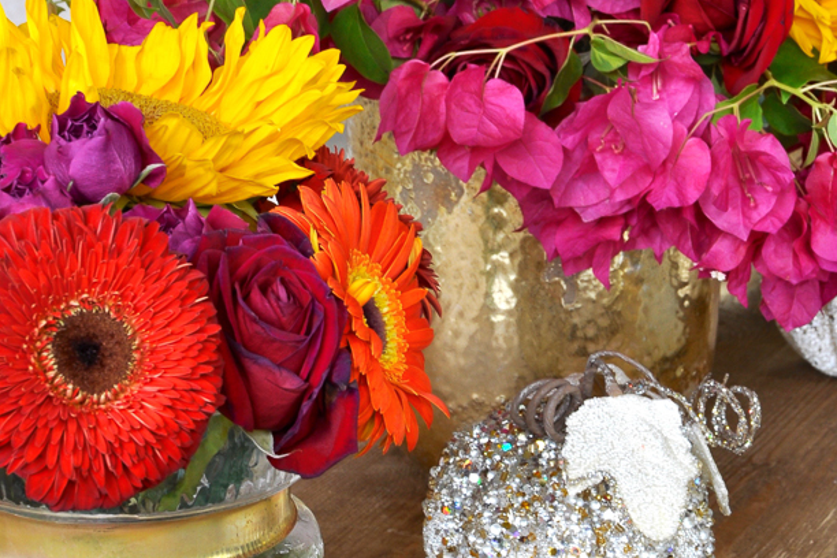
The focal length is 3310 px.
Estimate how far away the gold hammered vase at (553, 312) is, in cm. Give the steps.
Edge pixels: (363, 100), (441, 449)
Real span ≈ 15.0 cm
Span in the image = √((441 − 363)² + (449 − 100)²) = 358 px
Depth = focal length × real span ÷ span in the image = 3310 × 15.0 ÷ 358 = 138.7 cm
